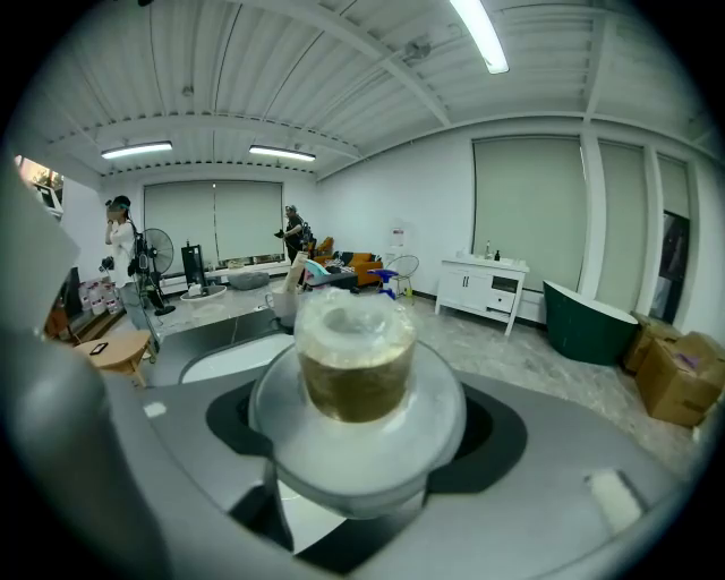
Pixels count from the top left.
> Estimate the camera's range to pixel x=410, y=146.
Roughly 253 cm from the viewpoint.
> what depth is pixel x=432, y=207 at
Close to 254 cm.
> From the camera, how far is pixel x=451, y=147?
It's about 208 cm away.
